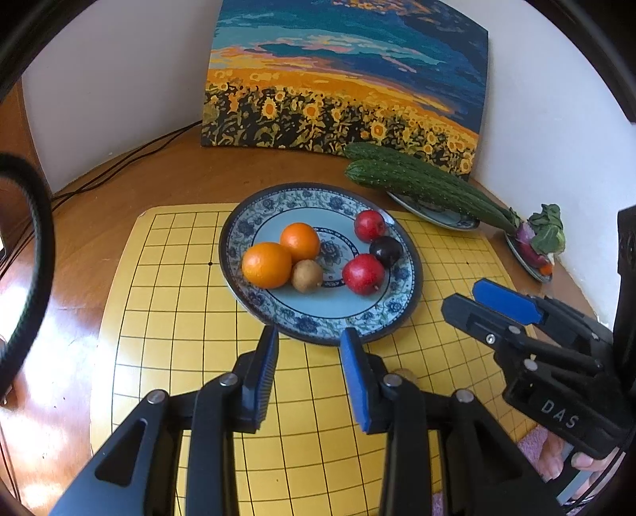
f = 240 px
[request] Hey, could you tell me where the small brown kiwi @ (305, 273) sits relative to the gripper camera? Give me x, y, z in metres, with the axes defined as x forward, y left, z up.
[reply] (0.166, 0.001, -0.002)
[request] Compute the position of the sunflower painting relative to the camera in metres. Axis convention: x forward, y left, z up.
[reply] (0.274, -0.016, 0.286)
